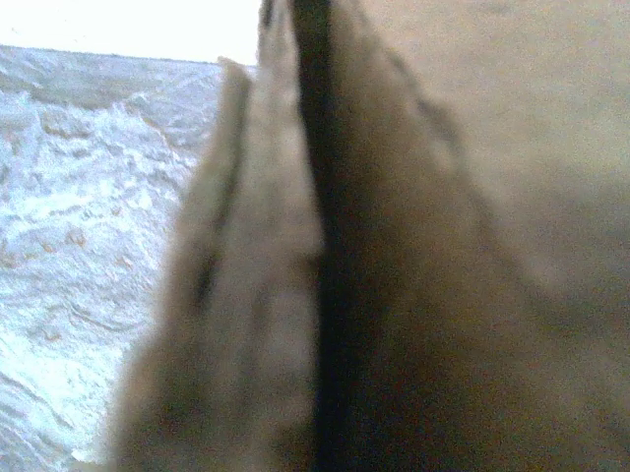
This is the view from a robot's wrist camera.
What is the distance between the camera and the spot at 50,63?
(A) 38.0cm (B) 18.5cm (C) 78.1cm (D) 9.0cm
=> A
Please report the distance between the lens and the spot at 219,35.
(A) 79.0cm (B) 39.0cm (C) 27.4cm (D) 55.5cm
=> B
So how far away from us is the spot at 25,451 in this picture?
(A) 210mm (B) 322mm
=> A
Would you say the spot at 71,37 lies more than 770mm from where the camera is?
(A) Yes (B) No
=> B
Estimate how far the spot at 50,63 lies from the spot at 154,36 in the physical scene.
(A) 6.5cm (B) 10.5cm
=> B
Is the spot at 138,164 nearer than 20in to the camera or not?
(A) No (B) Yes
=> B
